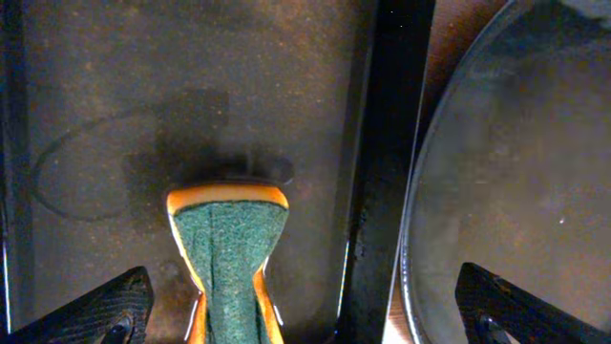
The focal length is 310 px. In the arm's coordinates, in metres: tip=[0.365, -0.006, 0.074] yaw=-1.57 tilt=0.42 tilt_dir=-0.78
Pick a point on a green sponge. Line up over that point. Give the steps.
Green sponge: at (230, 230)
Going straight down, the gripper lands at: (272, 230)
Offset right in the image ≈ -0.019 m
Offset up in the image ≈ 0.002 m
Image right, in the arm's axes = (cos(yaw), sin(yaw)) = (cos(-1.57), sin(-1.57)) = (0.001, -1.000)
Image up, in the arm's axes = (-sin(yaw), cos(yaw)) = (1.000, 0.001)
Move = offset right · image right + offset up · image up = -0.019 · (0.001, -1.000) + 0.002 · (1.000, 0.001) = (0.002, 0.019) m
Goal = tip + move = (0.365, -0.006) + (0.002, 0.019) = (0.367, 0.013) m
Distance to move = √(0.002² + 0.019²) = 0.019 m
Lined up before moving (within 0.02 m)? 0.019 < 0.02, so yes
